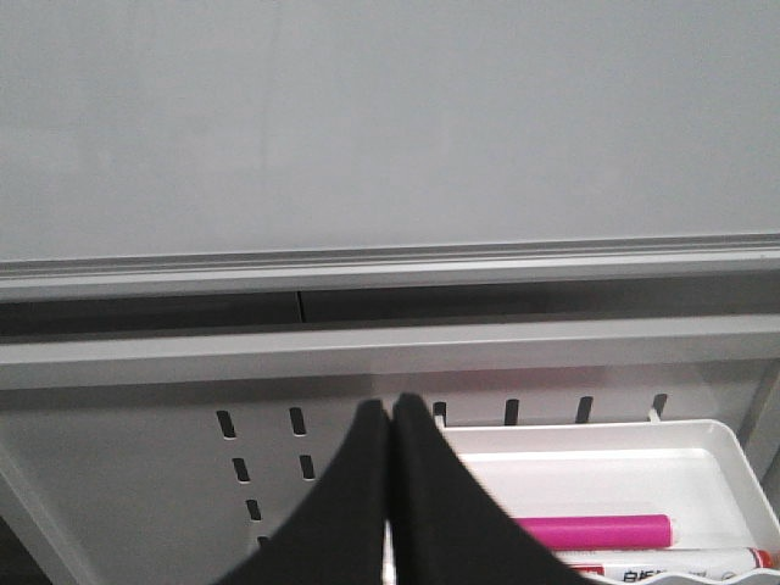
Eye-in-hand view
Q1. How far away from the fingertips is the white tray seen at (634, 468)?
A1. 0.265 m

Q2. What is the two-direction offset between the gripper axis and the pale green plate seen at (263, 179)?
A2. I don't see the pale green plate anywhere in the frame.

Q3. At which pixel can you see the magenta pen, and how far away, in m?
A3. (594, 531), 0.299 m

